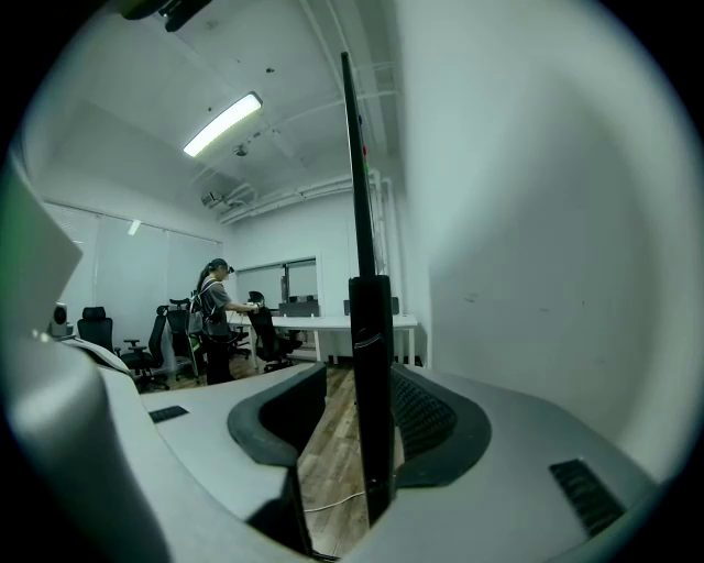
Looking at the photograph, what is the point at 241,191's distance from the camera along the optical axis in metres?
2.686

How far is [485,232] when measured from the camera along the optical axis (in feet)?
1.525

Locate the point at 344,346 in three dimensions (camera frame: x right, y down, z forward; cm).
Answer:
(-14.3, 105.6, 254.2)

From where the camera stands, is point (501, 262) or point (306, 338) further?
point (306, 338)

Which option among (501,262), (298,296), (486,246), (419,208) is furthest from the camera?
(298,296)

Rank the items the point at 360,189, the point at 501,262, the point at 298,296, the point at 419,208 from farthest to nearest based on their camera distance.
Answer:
the point at 298,296 > the point at 419,208 > the point at 501,262 > the point at 360,189

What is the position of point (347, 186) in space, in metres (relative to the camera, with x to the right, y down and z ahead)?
(-0.108, -1.516, 2.453)

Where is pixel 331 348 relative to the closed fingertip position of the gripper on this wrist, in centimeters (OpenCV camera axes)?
(-35.5, 104.8, 248.8)

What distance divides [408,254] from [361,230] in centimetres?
243.5

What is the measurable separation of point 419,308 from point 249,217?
3.896 meters

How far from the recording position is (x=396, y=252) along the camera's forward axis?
2451 mm

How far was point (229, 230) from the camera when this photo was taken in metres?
3.239

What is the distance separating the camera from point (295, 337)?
311.2cm

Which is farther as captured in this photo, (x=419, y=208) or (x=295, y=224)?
(x=295, y=224)

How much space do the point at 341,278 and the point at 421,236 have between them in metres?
1.407

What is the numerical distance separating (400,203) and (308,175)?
6.422ft

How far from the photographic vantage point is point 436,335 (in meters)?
1.297

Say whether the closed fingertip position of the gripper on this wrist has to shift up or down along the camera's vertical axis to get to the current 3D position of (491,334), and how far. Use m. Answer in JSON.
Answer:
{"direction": "down", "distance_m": 0.134}

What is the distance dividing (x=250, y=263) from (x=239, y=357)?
192.7 cm

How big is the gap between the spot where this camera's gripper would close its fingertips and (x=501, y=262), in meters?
0.541

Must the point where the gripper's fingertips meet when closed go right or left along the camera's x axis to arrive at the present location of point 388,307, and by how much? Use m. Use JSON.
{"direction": "right", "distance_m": 0.038}

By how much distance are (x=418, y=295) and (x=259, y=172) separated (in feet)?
12.109

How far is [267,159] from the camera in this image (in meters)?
2.465

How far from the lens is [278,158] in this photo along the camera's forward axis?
8.186ft

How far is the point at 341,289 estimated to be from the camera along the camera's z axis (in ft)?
8.587

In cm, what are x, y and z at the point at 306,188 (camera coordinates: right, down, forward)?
(-77.2, -150.4, 245.0)
